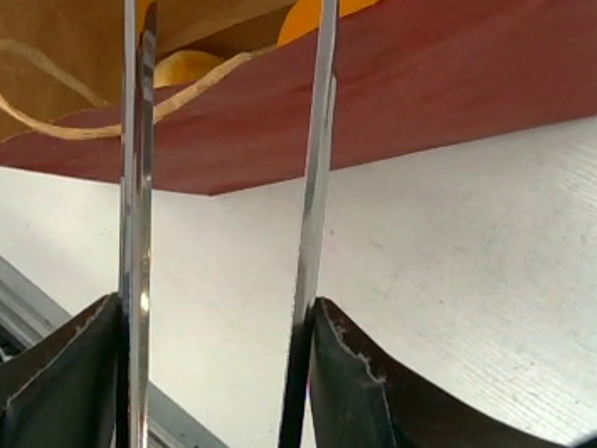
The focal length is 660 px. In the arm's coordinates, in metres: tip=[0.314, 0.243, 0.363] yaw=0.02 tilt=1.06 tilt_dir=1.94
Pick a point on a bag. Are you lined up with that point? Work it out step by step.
Bag: pixel (503, 41)
Going straight down, the gripper lands at: (501, 297)
Offset right in the picture ≈ 0.037 m
Offset up in the picture ≈ 0.106 m
Picture right, in the arm's axes = (cos(yaw), sin(yaw)) = (cos(0.02), sin(0.02)) = (1.000, 0.020)
Picture up, in the arm's axes = (-sin(yaw), cos(yaw)) = (-0.020, 1.000)
Move = offset right × picture right + offset up × picture up = 0.037 × (1.000, 0.020) + 0.106 × (-0.020, 1.000) = (0.035, 0.107) m
Target = tip + move = (0.314, 0.243) + (0.035, 0.107) = (0.349, 0.350) m
Distance to move = √(0.035² + 0.107²) = 0.113 m
Lined up (within 0.02 m)? 0.113 ≥ 0.02, so no
